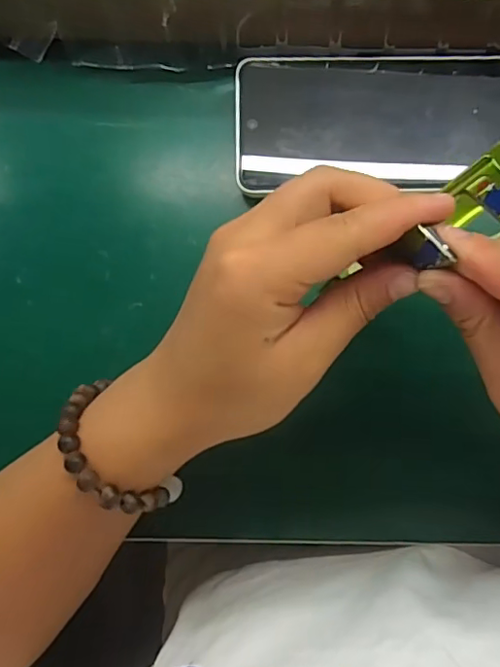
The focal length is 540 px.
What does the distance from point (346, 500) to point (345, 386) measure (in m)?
0.07

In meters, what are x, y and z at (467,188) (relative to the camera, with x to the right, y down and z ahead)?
(0.079, -0.053, 0.184)

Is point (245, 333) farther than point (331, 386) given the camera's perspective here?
No

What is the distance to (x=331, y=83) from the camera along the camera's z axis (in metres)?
0.29

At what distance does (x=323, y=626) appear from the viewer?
0.754ft

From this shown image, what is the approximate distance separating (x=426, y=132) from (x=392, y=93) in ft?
0.10

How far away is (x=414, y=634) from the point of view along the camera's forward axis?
0.693 ft

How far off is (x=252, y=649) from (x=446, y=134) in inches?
10.25

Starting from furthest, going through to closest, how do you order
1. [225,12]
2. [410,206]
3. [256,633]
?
[225,12], [256,633], [410,206]

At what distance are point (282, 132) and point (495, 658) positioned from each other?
0.839 feet

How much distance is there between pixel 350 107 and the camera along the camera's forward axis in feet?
0.94

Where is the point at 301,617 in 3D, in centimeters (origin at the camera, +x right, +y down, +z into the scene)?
(2.3, 12.0, 24.0)

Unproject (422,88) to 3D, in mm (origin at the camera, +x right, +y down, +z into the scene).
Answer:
(96, -137, 282)

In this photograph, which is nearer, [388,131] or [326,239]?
[326,239]

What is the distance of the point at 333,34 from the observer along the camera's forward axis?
27.6 cm

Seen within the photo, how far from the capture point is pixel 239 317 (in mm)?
179

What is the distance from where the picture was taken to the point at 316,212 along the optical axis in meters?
0.19

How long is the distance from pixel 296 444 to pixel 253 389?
0.14 metres

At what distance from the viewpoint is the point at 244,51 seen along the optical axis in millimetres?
294

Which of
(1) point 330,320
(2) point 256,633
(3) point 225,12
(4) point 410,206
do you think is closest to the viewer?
(4) point 410,206

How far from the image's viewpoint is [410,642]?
0.21 m

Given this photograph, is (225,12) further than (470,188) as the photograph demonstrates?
Yes

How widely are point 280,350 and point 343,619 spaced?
12.4 cm
